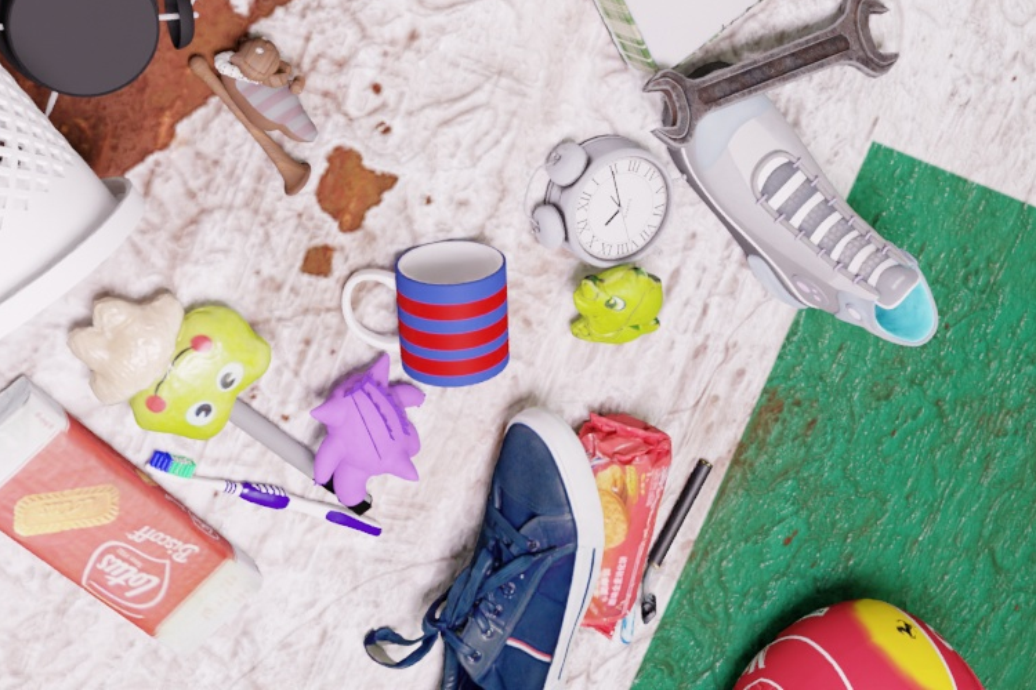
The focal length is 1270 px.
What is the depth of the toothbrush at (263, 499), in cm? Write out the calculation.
Edge pixels: (149, 458), (382, 531)
Actual size across the view ≈ 16.9 cm
Size in pixels = sqrt((382 - 149)^2 + (531 - 458)^2) = 244 px
Depth = focal length * actual size / size in pixels = 1270 * 16.9 / 244 = 88.0 cm
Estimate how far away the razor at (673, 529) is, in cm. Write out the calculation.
Edge pixels: (701, 458), (640, 617)
Actual size across the view ≈ 14.5 cm
Size in pixels = sqrt((701 - 640)^2 + (617 - 458)^2) = 170 px
Depth = focal length * actual size / size in pixels = 1270 * 14.5 / 170 = 108.3 cm
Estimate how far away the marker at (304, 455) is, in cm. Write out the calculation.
Edge pixels: (232, 407), (370, 508)
Actual size across the view ≈ 11.8 cm
Size in pixels = sqrt((370 - 232)^2 + (508 - 407)^2) = 171 px
Depth = focal length * actual size / size in pixels = 1270 * 11.8 / 171 = 87.6 cm
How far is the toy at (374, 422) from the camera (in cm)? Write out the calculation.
Edge pixels: (355, 371), (355, 509)
Actual size across the view ≈ 9.5 cm
Size in pixels = 509 - 371 = 138 px
Depth = focal length * actual size / size in pixels = 1270 * 9.5 / 138 = 87.4 cm
